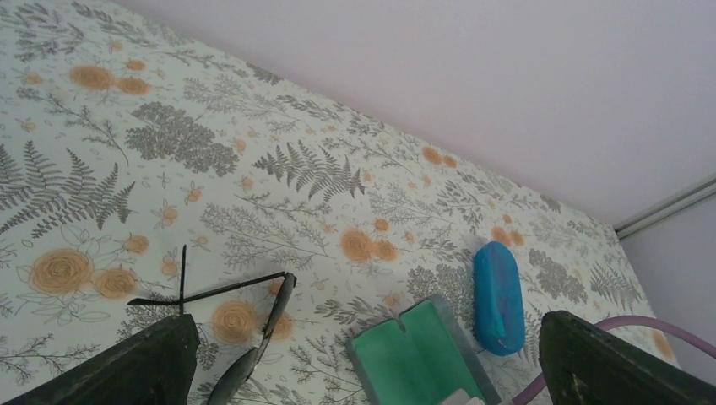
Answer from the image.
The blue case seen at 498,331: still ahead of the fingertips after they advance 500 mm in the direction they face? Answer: no
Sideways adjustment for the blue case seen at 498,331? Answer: 161 mm right
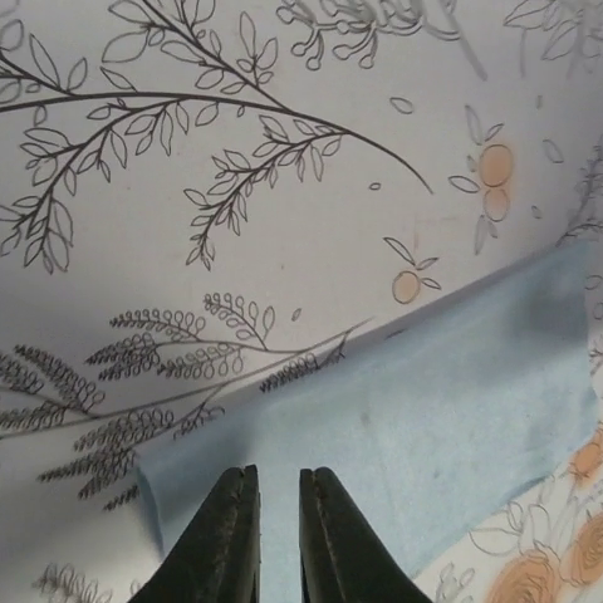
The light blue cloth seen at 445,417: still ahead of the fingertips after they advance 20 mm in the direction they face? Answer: yes
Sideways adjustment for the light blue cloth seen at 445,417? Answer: 44 mm right
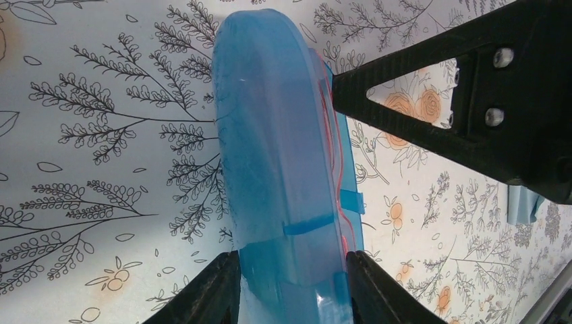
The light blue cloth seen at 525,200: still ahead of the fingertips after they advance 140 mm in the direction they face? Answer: yes
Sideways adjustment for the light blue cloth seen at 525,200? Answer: 257 mm right
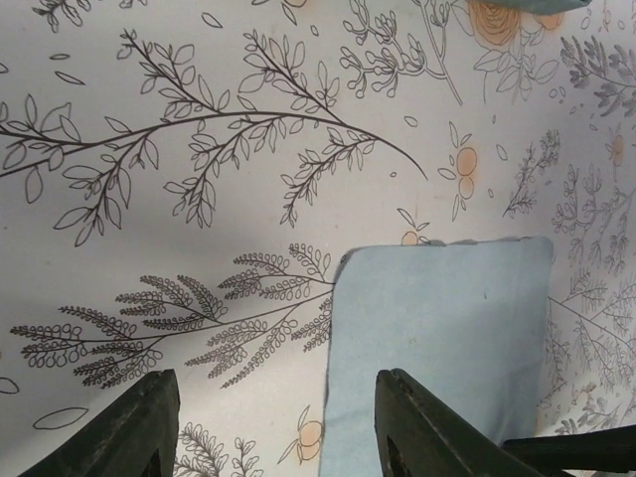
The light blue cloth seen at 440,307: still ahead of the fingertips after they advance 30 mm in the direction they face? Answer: yes
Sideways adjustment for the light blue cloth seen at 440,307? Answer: 65 mm right
